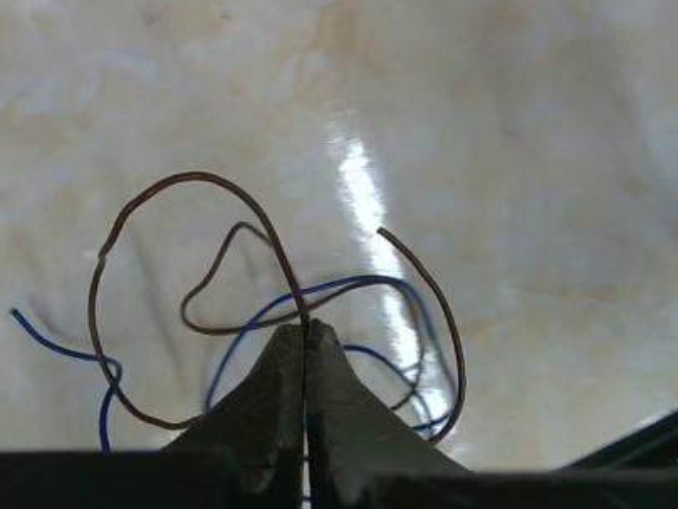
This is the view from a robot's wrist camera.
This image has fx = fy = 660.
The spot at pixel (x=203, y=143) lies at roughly 20.7 cm from the camera.
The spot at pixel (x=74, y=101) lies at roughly 19.4 cm from the camera.
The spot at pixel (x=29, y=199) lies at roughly 19.1 cm from the camera.
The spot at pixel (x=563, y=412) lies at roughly 25.1 cm from the camera.
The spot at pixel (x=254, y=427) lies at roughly 8.6 cm from the camera.
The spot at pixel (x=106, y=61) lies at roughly 19.7 cm from the camera.
